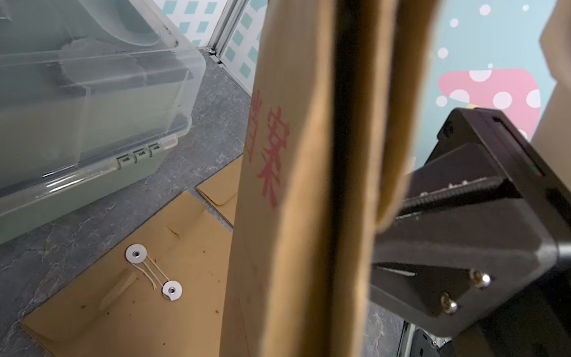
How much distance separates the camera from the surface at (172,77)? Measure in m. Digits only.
0.366

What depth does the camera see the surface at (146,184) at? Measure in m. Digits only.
0.511

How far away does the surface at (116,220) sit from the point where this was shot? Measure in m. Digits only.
0.455

